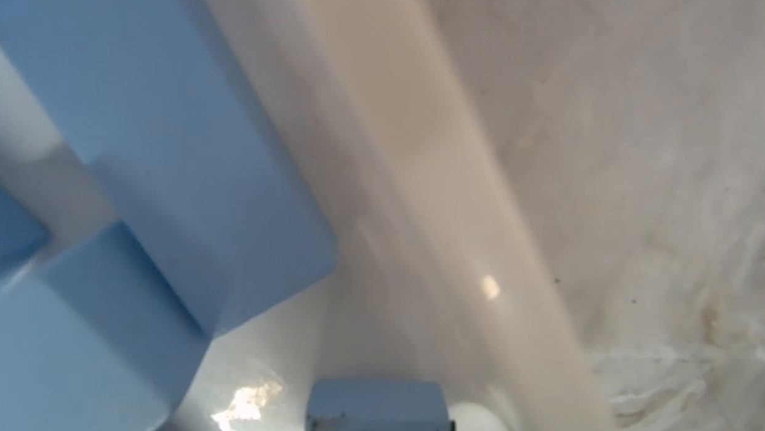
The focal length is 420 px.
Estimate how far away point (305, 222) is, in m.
0.07
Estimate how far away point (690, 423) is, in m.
0.12
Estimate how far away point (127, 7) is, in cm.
6.3
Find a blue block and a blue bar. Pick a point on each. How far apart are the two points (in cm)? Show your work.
Blue block: pixel (110, 39), depth ≈ 6.4 cm
Blue bar: pixel (60, 373), depth ≈ 6.3 cm
Difference in the image plane ≈ 4.8 cm
Depth difference = 6.4 - 6.3 = 0.1 cm
Distance = √(difference in the image plane² + depth difference²) = √(4.8² + 0.1²) = 4.8 cm
